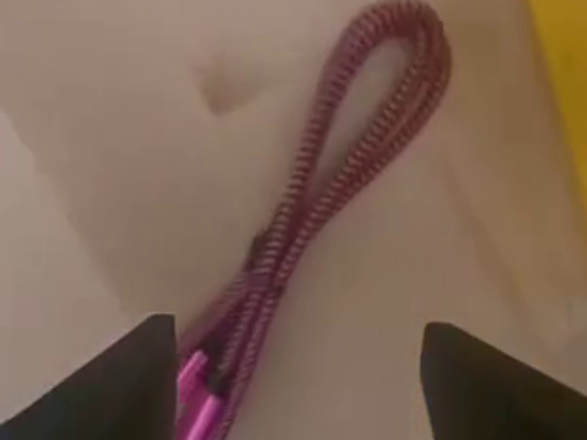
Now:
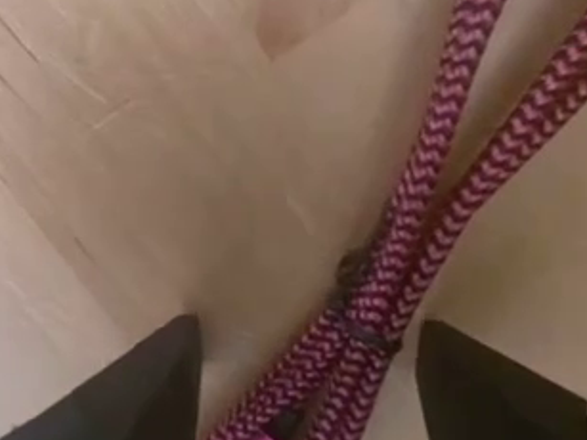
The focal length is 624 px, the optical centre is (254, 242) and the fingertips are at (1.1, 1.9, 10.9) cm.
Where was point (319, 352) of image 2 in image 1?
[233, 297]
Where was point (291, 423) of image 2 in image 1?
[214, 344]
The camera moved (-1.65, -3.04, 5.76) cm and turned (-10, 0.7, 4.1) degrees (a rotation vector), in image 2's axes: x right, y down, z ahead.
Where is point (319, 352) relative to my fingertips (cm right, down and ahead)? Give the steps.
Match in image 1: (233, 297)
Lens distortion: small
With the camera's turn undone = (233, 297) rotated by (10, -0.7, -4.1) degrees = (225, 190)
Shift in y = 190 − 352 = -162 px
Pixels from centre = 190 − 242 = -52 px
Depth = (focal length × move down − pixels from centre × move ahead) ÷ shift = (624 × (-3.04) − (-52) × 5.76) ÷ (-162) = (-1896.96 − (-299.52)) ÷ (-162) = -1597.44 ÷ (-162) = 9.9 cm
Right of the camera = (x − centre x) × depth ÷ focal length = (319 − 254) × 9.9 ÷ 624 = 1.0 cm
Down from the camera = (y − centre y) × depth ÷ focal length = (352 − 242) × 9.9 ÷ 624 = 1.7 cm
From the fingertips = (right, down, depth) − fingertips = (1.0, 1.7, 9.9) − (1.1, 1.9, 10.9) = (-0.1, -0.2, -1.0) cm
Would closing now pinch that exact spot? yes
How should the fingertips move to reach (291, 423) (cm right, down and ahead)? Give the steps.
Match in image 1: (214, 344)
Lens distortion: small
With the camera's turn undone = (214, 344) rotated by (10, -0.7, -4.1) degrees = (210, 237)
Shift in y = 237 − 423 = -186 px
Pixels from centre = 237 − 242 = -5 px
Depth = (focal length × move down − pixels from centre × move ahead) ÷ shift = (624 × (-3.04) − (-5) × 5.76) ÷ (-186) = (-1896.96 − (-28.8)) ÷ (-186) = -1868.16 ÷ (-186) = 10.0 cm
Right of the camera = (x − centre x) × depth ÷ focal length = (291 − 254) × 10.0 ÷ 624 = 0.6 cm
Down from the camera = (y − centre y) × depth ÷ focal length = (423 − 242) × 10.0 ÷ 624 = 2.9 cm
From the fingertips = (right, down, depth) − fingertips = (0.6, 2.9, 10.0) − (1.1, 1.9, 10.9) = (-0.5, 1.0, -0.9) cm
Would closing now pinch that exact spot? yes
